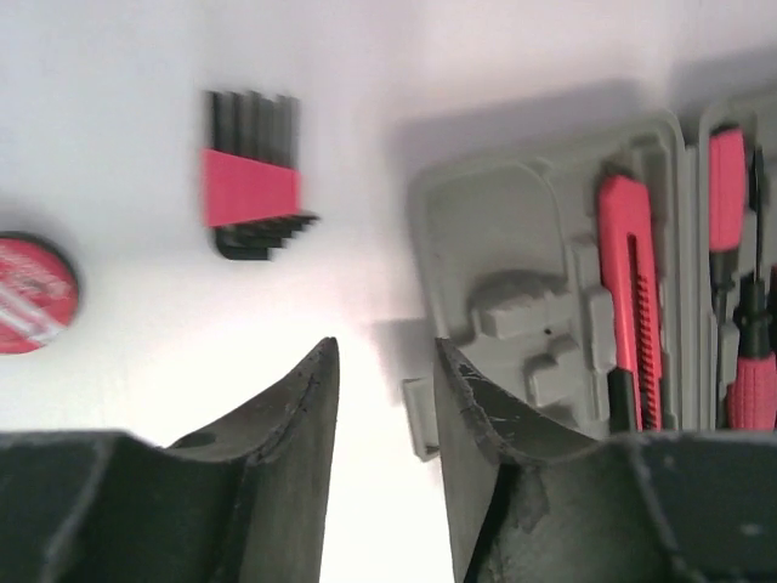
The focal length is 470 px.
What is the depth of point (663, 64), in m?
0.214
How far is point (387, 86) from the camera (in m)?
0.187
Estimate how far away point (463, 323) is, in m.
0.212
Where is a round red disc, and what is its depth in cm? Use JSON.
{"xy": [30, 293], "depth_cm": 16.4}
